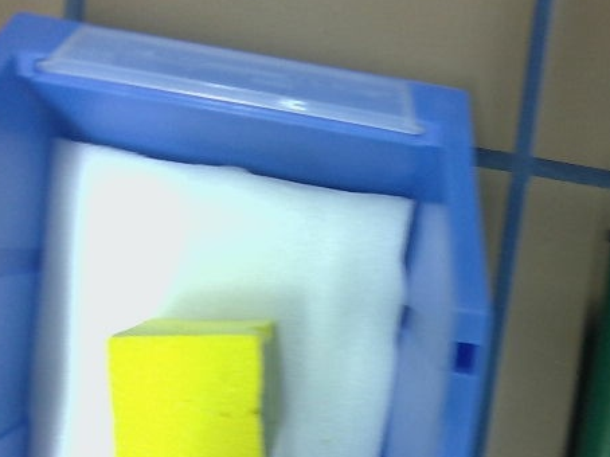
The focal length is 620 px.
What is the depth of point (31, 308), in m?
0.29
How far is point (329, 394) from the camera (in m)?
0.30
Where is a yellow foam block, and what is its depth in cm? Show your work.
Location: (188, 381)
Opposite edges: (113, 401), (262, 401)
Size in pixels = 262 − 113 = 149 px
Physical size ≈ 5.6 cm
Depth = focal length × physical size ÷ size in pixels = 620 × 5.6 ÷ 149 = 23.3 cm
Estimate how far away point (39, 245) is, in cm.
29.1
